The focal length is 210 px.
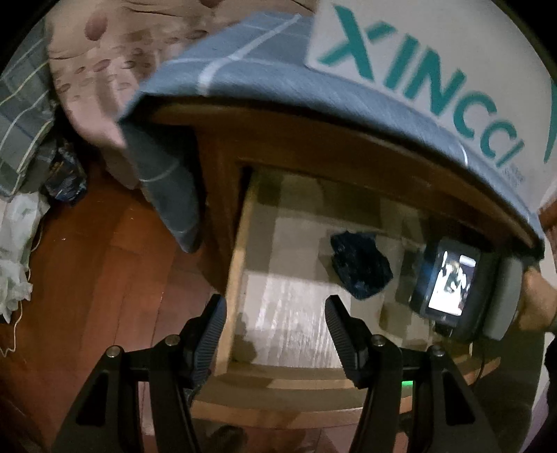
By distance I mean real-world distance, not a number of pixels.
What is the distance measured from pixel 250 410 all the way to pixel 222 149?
0.614 feet

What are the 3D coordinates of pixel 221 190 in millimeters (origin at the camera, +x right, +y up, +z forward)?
(-52, 49, 201)

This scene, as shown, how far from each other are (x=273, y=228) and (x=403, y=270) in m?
0.22

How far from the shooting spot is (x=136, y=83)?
297 mm

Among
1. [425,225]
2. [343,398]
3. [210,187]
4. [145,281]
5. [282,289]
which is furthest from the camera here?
[145,281]

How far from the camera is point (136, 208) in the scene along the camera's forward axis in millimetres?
542

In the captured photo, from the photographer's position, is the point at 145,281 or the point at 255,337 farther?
the point at 145,281

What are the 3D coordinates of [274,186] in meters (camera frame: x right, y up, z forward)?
(-0.001, 0.082, 0.317)

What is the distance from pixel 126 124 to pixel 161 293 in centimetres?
47.4

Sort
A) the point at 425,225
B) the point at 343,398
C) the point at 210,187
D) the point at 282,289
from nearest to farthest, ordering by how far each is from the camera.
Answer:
the point at 343,398, the point at 210,187, the point at 282,289, the point at 425,225

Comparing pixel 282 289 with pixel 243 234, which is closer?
pixel 243 234

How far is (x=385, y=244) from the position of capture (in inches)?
12.17

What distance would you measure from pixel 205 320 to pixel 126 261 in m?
0.54

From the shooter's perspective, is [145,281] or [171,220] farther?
[145,281]

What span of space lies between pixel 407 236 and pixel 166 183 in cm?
36.4

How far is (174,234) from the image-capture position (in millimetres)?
271

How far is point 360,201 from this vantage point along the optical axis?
1.092ft

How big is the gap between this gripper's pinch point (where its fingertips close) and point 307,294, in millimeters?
144

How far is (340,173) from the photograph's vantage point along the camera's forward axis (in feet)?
0.53

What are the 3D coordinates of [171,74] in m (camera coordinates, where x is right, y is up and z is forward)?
(-0.047, 0.075, 0.066)

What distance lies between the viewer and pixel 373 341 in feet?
0.23

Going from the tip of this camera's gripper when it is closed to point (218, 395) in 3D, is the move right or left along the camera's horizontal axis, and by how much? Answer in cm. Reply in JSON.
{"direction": "left", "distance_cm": 4.0}

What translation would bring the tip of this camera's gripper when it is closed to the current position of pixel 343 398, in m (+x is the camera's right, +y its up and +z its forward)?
(0.057, -0.095, 0.005)

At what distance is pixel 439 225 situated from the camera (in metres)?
0.33

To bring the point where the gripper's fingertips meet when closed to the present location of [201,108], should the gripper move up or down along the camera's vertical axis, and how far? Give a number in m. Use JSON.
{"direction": "up", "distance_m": 0.101}

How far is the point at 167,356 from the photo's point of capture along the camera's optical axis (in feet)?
0.21

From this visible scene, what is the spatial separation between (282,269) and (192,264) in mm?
320
